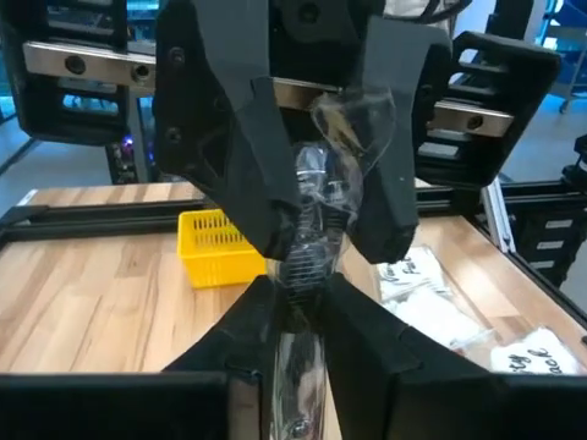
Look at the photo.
farther from viewpoint point (482, 300) vs point (129, 214) = Point (129, 214).
point (482, 300) / point (259, 59) distance = 47.4 cm.
distance point (20, 370) to point (553, 120) = 459.3 cm.
distance between point (491, 174) and point (133, 229) = 54.0 cm.
